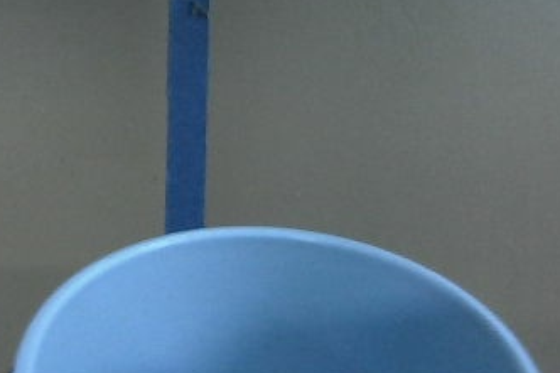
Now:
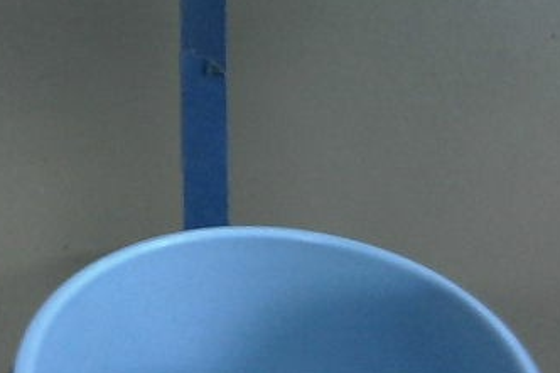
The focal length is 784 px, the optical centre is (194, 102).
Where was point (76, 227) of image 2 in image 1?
[72, 142]
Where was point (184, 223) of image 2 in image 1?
[167, 144]
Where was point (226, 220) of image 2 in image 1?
[205, 143]
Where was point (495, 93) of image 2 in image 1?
[444, 43]
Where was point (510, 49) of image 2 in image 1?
[458, 5]
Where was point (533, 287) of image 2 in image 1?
[473, 216]
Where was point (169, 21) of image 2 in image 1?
out of view
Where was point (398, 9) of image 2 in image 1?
out of view
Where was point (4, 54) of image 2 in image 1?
out of view
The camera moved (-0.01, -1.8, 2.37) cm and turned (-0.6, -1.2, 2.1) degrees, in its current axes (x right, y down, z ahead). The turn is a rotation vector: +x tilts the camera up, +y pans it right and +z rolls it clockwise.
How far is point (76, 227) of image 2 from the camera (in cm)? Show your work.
Match in image 1: (72, 142)
Lens distortion: small
Corrected for the turn = (72, 142) rotated by (0.6, 1.2, -2.1) degrees = (90, 138)
Disparity in y = 138 - 227 = -89 px
Pixels from centre = 138 - 102 = 36 px
Depth = (focal length · move down - pixels from centre · move ahead) / disparity = (784 · (-1.8) - 36 · 2.37) / (-89) = (-1411.2 - 85.32) / (-89) = -1496.52 / (-89) = 16.8 cm
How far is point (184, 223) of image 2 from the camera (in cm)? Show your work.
Match in image 1: (167, 144)
Lens distortion: small
Corrected for the turn = (167, 144) rotated by (0.6, 1.2, -2.1) degrees = (185, 136)
Disparity in y = 136 - 223 = -87 px
Pixels from centre = 136 - 102 = 34 px
Depth = (focal length · move down - pixels from centre · move ahead) / disparity = (784 · (-1.8) - 34 · 2.37) / (-87) = (-1411.2 - 80.58) / (-87) = -1491.78 / (-87) = 17.1 cm
